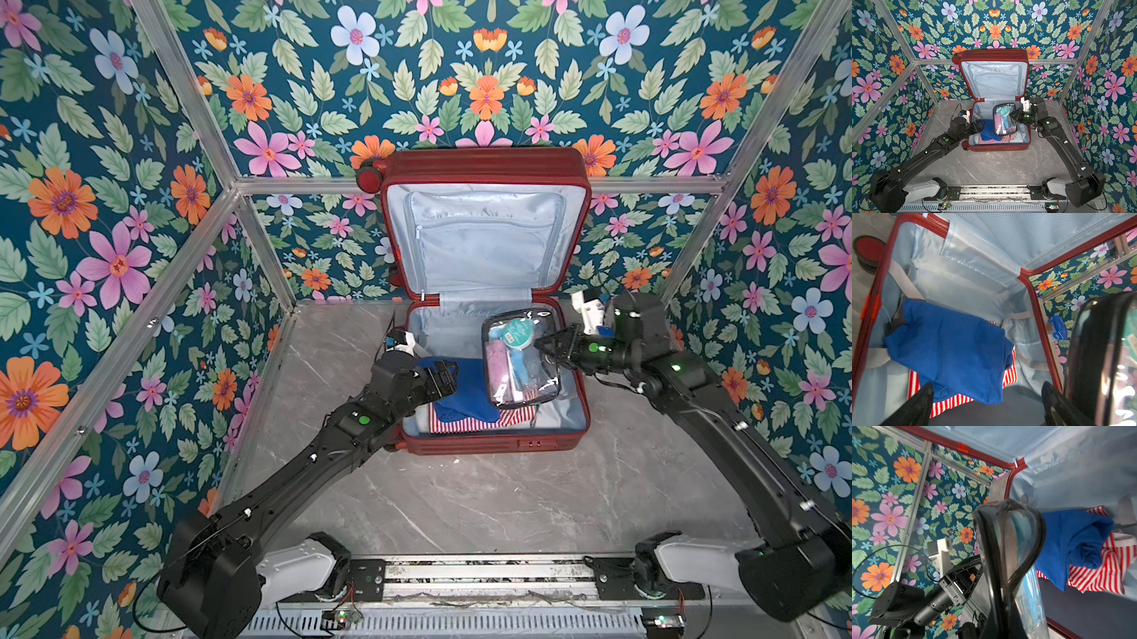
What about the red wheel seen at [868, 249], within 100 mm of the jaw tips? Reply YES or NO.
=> NO.
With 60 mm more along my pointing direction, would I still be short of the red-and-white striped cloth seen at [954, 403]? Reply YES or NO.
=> YES.
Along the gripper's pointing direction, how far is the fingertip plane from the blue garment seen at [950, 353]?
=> 118 mm.
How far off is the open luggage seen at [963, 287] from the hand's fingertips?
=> 339 mm.
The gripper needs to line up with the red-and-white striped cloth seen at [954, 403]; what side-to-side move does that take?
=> Left 70 mm.
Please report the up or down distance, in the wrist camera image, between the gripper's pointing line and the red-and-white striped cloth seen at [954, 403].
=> Down 164 mm.
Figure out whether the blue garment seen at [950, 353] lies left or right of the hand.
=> Left.
